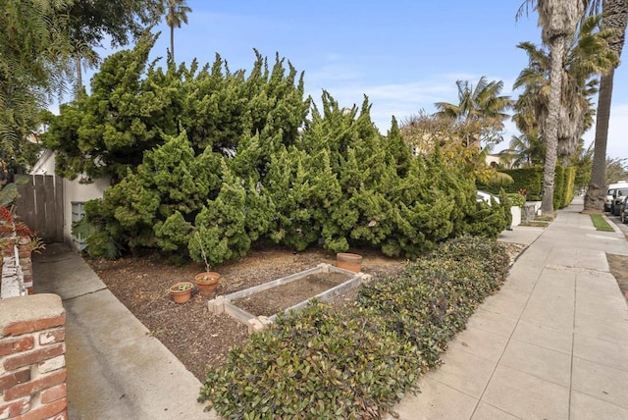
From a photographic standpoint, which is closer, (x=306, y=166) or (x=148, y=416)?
(x=148, y=416)

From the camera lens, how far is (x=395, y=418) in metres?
2.15

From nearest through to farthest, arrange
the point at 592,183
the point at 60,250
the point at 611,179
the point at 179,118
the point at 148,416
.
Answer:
the point at 148,416
the point at 179,118
the point at 60,250
the point at 592,183
the point at 611,179

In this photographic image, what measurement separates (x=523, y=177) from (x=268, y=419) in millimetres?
22092

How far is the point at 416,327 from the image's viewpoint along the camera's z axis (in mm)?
2947

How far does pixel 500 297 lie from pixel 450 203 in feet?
6.47

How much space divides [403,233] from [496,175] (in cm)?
1288

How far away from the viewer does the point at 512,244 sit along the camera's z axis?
26.5 feet

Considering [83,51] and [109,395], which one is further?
[83,51]

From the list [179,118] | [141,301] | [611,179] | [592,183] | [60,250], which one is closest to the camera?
[141,301]

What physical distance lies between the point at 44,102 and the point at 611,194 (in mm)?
28396

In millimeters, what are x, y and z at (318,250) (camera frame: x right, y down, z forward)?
(102, 943, 6758)

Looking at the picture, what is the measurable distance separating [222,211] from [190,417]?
2908 mm

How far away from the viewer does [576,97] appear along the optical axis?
16.5 m

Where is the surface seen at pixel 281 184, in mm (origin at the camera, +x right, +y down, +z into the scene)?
(-615, -468, 5461)

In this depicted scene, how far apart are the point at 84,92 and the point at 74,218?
10.3 feet

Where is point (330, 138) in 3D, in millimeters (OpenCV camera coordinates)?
(351, -1543, 6328)

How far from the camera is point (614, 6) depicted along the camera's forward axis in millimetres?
13172

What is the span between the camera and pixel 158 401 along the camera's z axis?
2.15 metres

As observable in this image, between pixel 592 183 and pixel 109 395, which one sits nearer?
pixel 109 395

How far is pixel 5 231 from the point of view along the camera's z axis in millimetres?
2938

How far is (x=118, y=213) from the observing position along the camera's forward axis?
170 inches

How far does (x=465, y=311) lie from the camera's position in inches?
144
